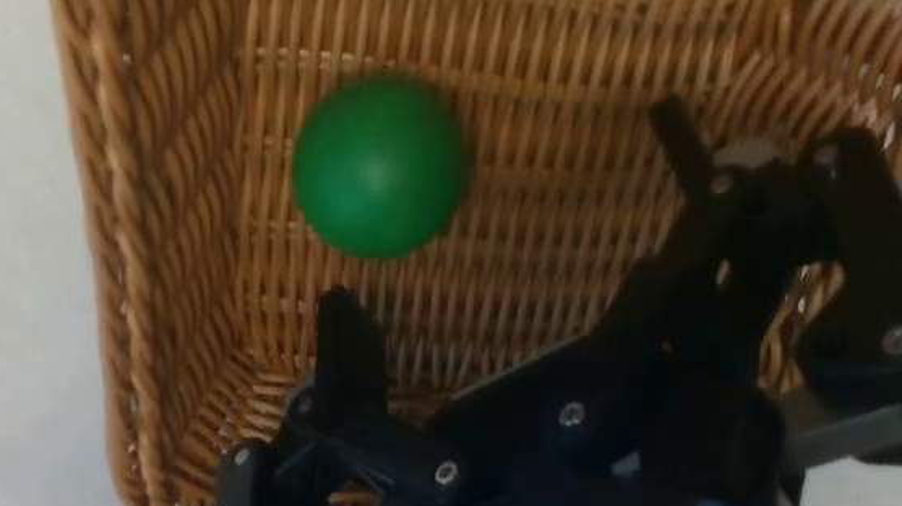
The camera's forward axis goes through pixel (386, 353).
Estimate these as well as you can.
Could you estimate the x, y, z coordinates of the green ball relative to the camera? I'd like them in meters, and the axes are x right, y down, z forward.
(-0.001, -0.045, 0.237)
